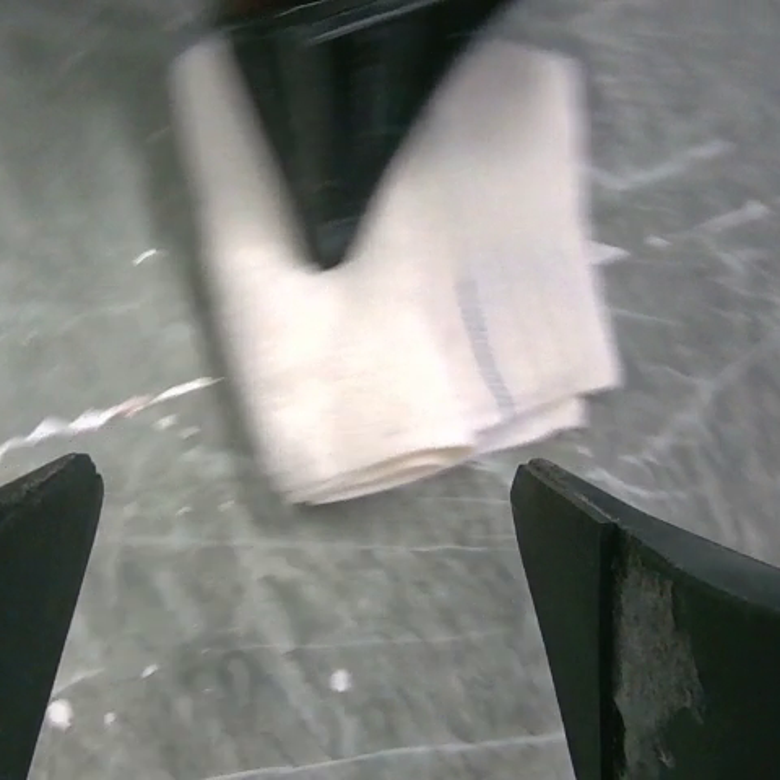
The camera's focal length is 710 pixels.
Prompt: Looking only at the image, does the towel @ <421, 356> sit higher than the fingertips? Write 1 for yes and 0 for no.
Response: 1.

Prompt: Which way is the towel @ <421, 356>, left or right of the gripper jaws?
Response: I'm going with right.

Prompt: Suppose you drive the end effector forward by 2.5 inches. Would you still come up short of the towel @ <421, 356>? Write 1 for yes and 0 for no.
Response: 1

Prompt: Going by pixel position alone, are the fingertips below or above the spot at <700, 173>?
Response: In the image, the fingertips are below the spot at <700, 173>.

